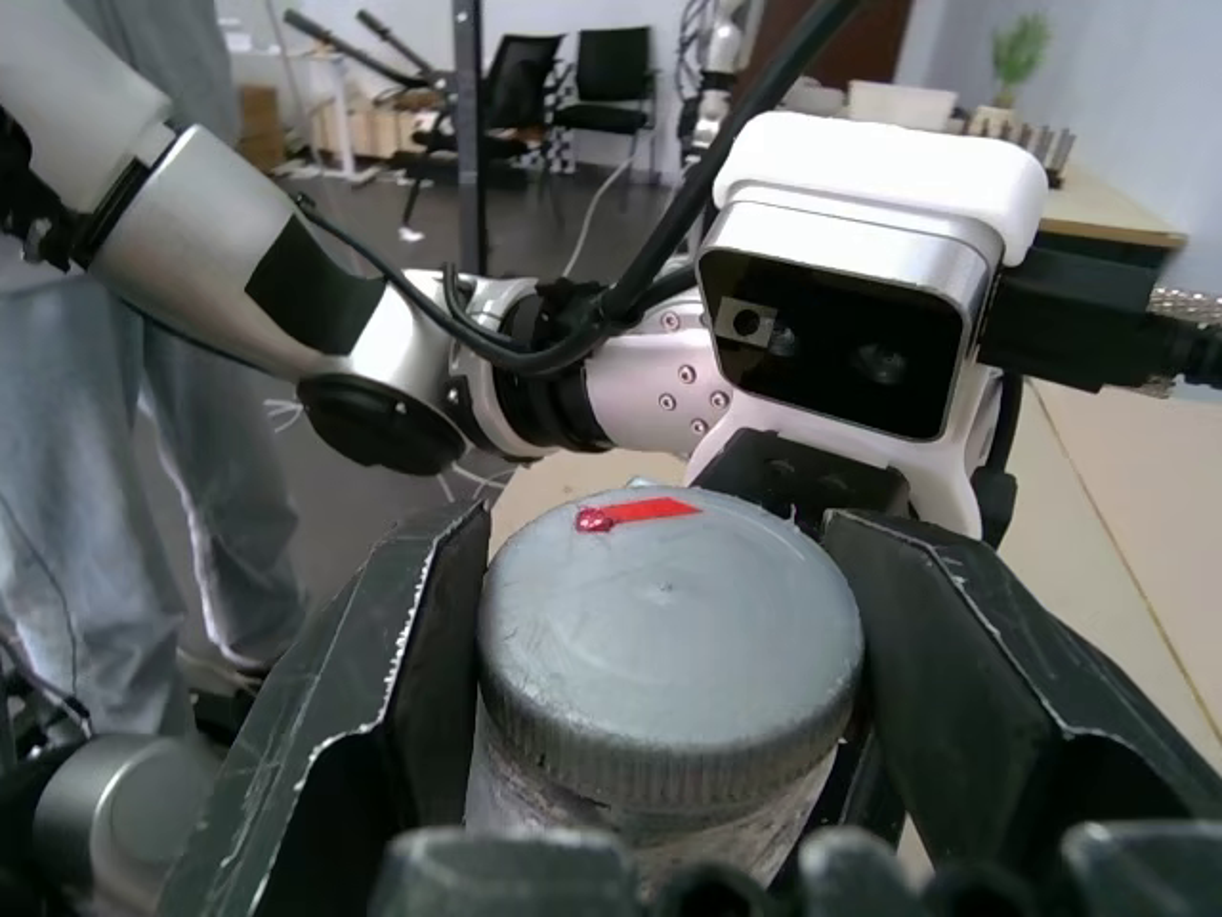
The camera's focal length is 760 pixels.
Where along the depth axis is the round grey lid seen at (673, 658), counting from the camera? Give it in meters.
0.078 m

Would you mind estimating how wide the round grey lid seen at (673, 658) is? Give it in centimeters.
4.1 cm

